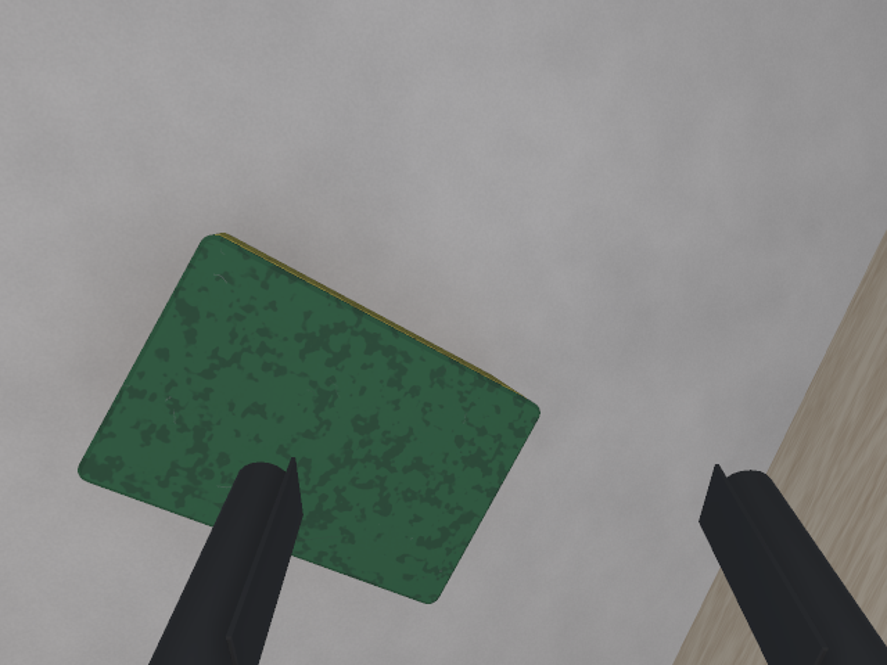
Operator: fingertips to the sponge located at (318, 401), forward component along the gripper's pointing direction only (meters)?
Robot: 0.032 m
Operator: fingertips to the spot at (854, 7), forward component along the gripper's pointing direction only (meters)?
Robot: 0.150 m
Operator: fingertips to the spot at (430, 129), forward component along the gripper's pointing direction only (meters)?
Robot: 0.094 m
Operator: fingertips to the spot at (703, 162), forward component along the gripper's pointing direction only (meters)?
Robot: 0.118 m
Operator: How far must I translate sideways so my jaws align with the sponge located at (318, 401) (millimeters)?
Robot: 39 mm left
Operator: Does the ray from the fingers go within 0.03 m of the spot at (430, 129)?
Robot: no
